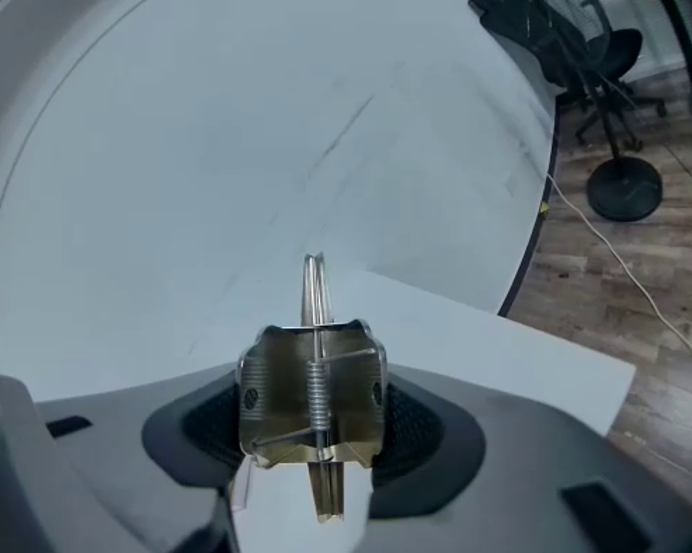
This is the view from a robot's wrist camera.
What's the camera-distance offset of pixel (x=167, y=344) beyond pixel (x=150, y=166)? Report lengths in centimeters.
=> 10.0 cm
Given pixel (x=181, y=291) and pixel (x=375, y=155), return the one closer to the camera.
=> pixel (x=181, y=291)
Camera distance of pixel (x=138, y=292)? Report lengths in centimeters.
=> 43.2 cm
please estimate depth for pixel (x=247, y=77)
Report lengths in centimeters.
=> 42.4 cm
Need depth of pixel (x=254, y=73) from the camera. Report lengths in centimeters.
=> 42.7 cm
